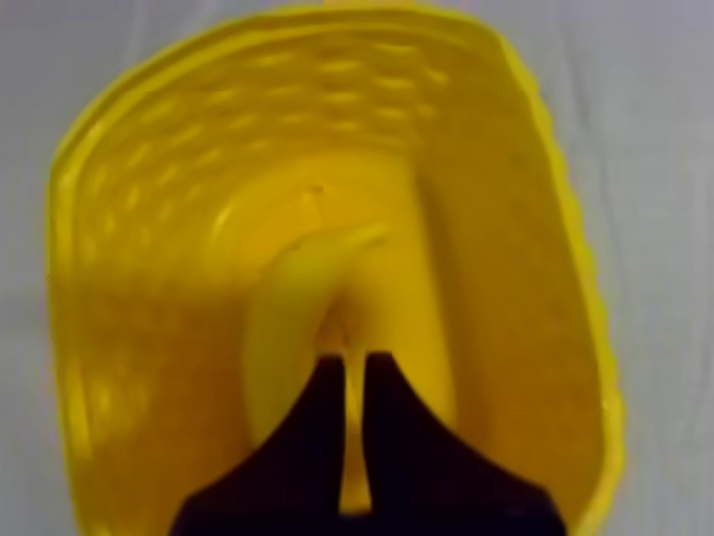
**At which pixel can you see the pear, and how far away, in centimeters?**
can't see any pear

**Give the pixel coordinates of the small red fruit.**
no small red fruit in this image

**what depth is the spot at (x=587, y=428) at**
16.0 cm

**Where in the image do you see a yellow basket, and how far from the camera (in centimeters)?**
(x=124, y=285), 22.5 cm

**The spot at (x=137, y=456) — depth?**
20.3 cm

